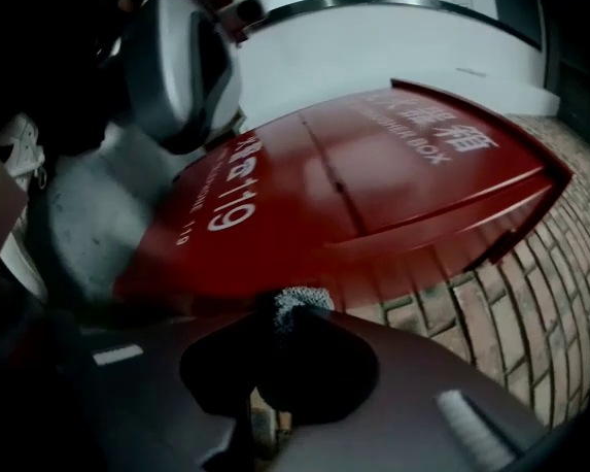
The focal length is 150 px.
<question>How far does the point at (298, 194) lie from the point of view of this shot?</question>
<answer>I'd say 118 millimeters.</answer>
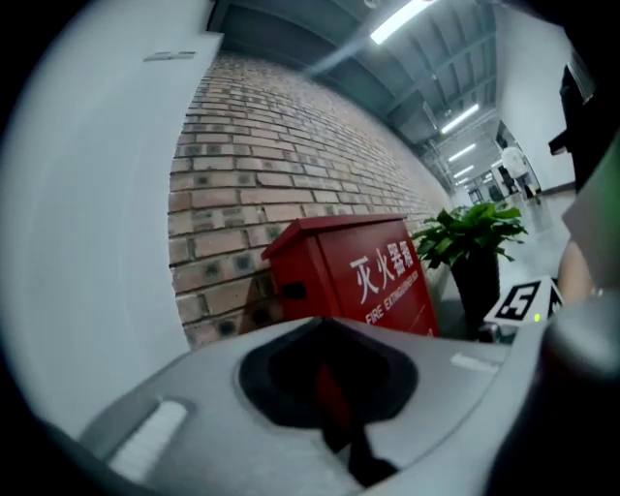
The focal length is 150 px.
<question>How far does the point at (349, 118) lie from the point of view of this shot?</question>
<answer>I'd say 1058 millimeters.</answer>
